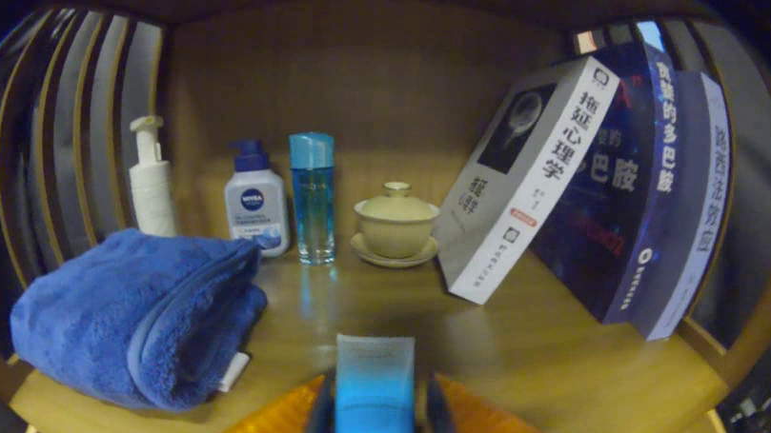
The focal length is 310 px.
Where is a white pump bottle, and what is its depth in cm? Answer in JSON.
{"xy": [152, 181], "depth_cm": 23.1}
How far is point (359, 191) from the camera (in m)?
0.358
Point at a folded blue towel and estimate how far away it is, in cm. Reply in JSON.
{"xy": [140, 317], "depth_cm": 11.0}
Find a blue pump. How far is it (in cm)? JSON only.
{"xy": [256, 204], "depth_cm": 28.7}
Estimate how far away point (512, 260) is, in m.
0.218
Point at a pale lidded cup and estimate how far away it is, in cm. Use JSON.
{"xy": [395, 223], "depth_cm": 26.8}
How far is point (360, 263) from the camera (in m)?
0.307
